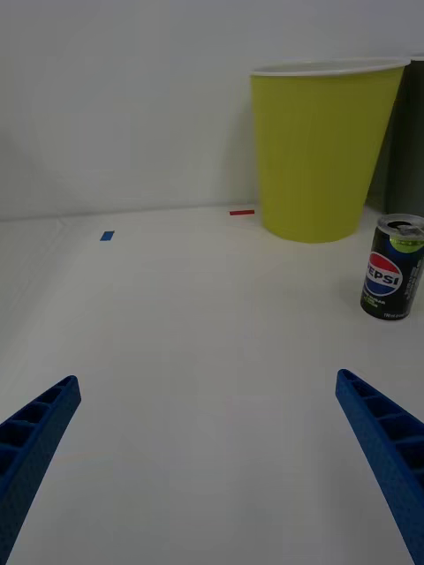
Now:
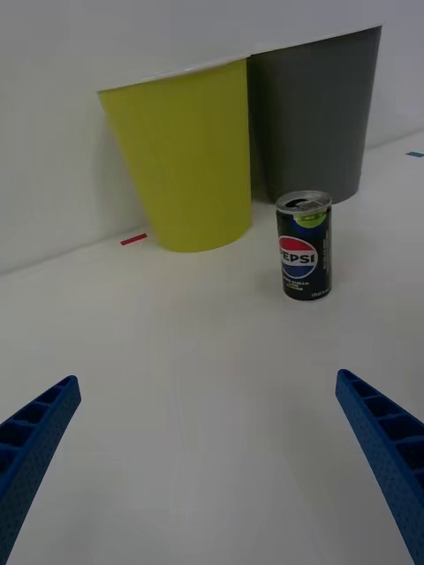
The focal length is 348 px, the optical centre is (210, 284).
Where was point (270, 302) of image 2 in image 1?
[343, 308]
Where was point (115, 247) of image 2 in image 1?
[224, 215]
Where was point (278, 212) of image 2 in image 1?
[377, 229]
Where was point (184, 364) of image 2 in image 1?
[247, 332]
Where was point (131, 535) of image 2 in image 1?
[165, 436]
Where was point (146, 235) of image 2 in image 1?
[254, 212]
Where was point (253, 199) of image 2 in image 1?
[365, 207]
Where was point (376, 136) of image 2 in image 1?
out of view
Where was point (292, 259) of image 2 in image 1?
[376, 275]
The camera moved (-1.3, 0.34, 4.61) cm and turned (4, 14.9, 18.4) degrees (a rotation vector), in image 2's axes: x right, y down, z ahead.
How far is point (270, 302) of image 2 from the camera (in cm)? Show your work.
In image 1: (343, 308)
Lens distortion: small
Without the rotation = (343, 308) rotated by (-4, -14.9, -18.4) degrees = (253, 303)
Disparity in x = 253 - 270 = -17 px
Pixels from centre = 253 - 210 = 43 px
Depth = (focal length * move right - pixels from centre * move ahead) / disparity = (348 * (-1.3) - 43 * 4.61) / (-17) = (-452.4 - 198.23) / (-17) = -650.63 / (-17) = 38.3 cm
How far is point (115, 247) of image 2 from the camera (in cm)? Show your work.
In image 1: (224, 215)
Lens distortion: small
Without the rotation = (224, 215) rotated by (-4, -14.9, -18.4) degrees = (115, 252)
Disparity in y = 252 - 247 = 5 px, too small to triangulate
Estimated depth ≈ 58.6 cm
